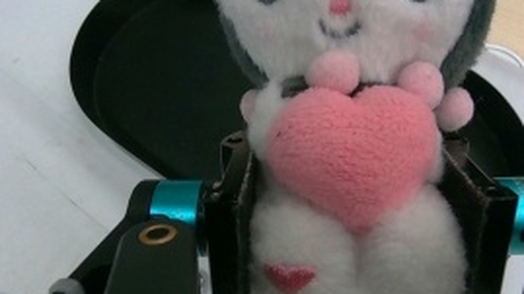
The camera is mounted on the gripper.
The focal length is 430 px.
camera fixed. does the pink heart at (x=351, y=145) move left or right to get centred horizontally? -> Left.
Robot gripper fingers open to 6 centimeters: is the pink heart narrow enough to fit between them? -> Yes.
